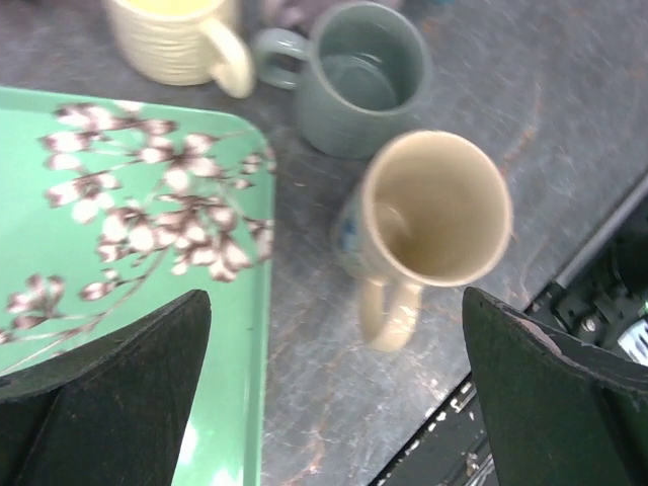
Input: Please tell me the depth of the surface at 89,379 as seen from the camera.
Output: 7.9 cm.
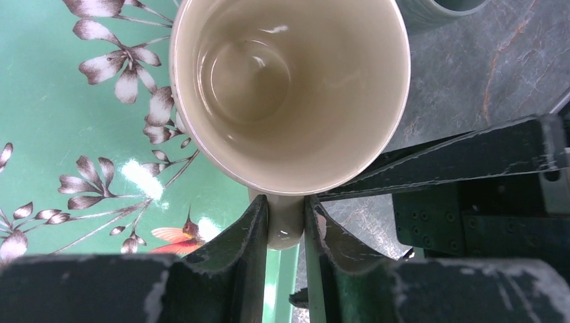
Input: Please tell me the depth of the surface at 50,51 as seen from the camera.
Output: 19.1 cm.
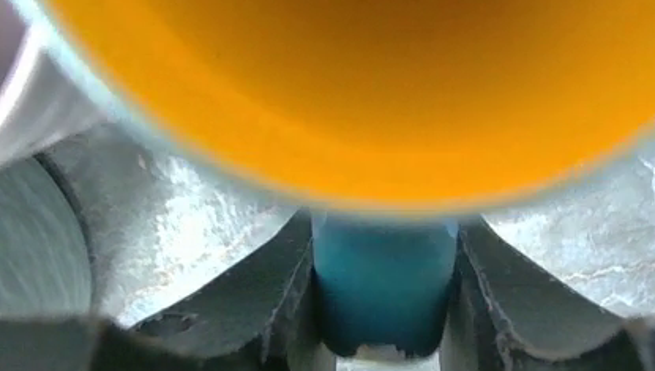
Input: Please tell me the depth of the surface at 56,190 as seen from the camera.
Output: 19.3 cm.
